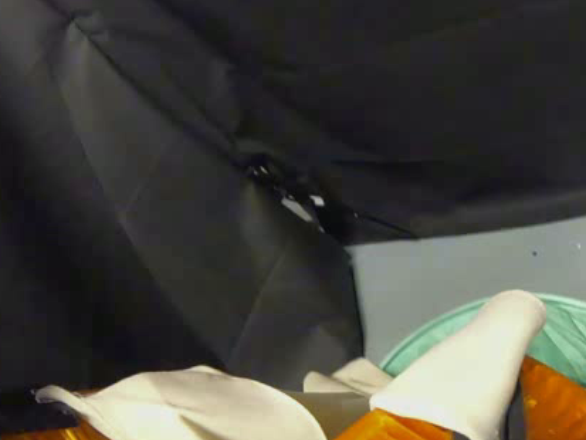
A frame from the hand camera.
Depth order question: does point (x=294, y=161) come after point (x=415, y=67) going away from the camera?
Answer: Yes.
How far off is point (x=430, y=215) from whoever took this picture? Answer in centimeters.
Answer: It's about 109.4 centimetres away.
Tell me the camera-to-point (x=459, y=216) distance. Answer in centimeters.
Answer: 105.6 centimetres from the camera.
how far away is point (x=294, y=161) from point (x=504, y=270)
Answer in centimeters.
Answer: roughly 60.1 centimetres
